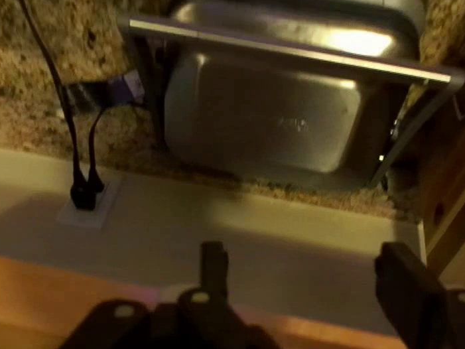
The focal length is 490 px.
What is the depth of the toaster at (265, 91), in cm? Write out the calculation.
Real span ≈ 35.4 cm
Edges: (146, 91), (456, 91)
Span in the image = 456 - 146 = 310 px
Depth = focal length · real span / span in the image = 490 · 35.4 / 310 = 56.0 cm
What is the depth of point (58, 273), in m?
0.291
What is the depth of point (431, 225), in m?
0.637
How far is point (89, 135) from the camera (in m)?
0.714
